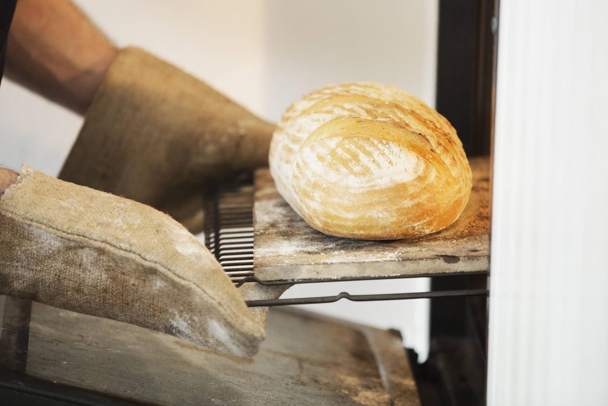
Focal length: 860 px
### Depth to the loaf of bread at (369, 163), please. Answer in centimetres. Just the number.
84.4

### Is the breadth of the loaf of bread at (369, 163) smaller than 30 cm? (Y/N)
Y

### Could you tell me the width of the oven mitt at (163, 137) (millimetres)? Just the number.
193

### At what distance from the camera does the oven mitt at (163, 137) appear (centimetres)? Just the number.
116.9

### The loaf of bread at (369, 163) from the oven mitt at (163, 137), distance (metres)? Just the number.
0.416

